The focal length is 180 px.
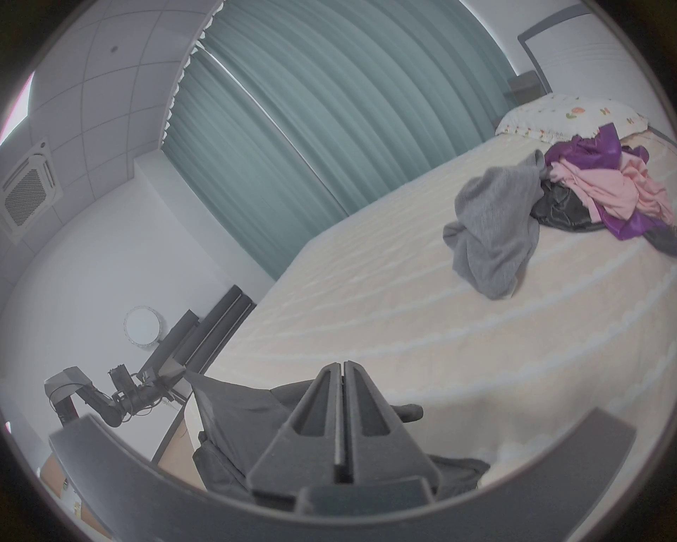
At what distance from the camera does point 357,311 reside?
39.8cm

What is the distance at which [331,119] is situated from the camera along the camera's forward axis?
112.4cm

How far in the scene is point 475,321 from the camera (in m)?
0.206

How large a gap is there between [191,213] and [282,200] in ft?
4.716

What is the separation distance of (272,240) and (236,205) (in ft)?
2.047

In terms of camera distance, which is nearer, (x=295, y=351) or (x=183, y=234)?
(x=295, y=351)

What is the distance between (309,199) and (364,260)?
1.309 m

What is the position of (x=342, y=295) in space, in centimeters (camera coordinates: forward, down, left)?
(49.1, 6.6, -1.3)

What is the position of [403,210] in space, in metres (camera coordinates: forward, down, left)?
(0.681, -0.237, -0.258)

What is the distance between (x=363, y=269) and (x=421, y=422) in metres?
0.412

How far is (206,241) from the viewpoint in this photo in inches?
81.86

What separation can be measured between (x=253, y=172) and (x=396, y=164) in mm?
1383

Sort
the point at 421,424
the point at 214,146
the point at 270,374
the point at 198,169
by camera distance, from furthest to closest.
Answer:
the point at 198,169 → the point at 214,146 → the point at 270,374 → the point at 421,424

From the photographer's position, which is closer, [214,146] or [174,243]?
[214,146]

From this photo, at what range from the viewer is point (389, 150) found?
1.159 m

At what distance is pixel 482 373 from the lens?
156 mm

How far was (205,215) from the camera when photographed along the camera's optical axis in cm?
213.5

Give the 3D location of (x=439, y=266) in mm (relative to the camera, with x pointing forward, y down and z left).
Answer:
(329, -8, -198)

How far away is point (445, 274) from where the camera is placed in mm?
306

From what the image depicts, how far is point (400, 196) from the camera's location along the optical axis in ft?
2.821

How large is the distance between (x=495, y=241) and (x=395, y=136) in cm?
129.4

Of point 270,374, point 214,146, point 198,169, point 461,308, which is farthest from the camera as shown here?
point 198,169

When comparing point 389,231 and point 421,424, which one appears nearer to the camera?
point 421,424
